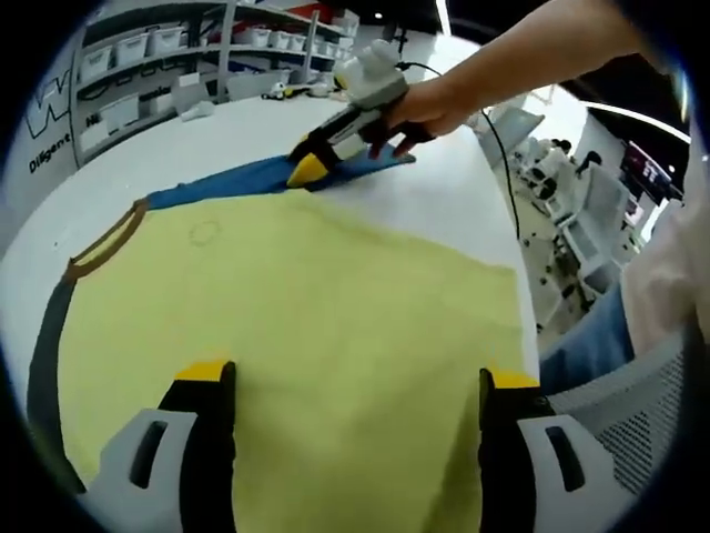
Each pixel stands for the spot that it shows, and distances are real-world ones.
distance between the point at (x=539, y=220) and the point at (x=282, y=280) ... 321.2 cm
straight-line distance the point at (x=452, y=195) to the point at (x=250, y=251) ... 28.5 cm
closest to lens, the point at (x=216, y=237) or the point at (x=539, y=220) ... the point at (x=216, y=237)
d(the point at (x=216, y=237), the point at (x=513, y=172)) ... 440.8 cm
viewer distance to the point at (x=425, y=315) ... 16.3 cm
